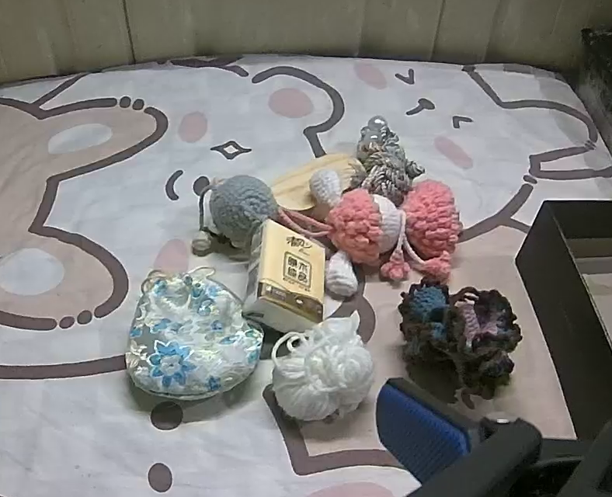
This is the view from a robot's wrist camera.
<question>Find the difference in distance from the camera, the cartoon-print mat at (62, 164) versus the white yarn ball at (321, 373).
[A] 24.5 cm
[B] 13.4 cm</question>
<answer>[B]</answer>
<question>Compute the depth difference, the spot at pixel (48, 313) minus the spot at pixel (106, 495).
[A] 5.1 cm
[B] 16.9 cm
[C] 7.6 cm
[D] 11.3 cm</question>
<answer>[C]</answer>
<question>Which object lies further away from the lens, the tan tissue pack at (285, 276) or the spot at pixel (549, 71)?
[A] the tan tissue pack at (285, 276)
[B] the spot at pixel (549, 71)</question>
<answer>[B]</answer>
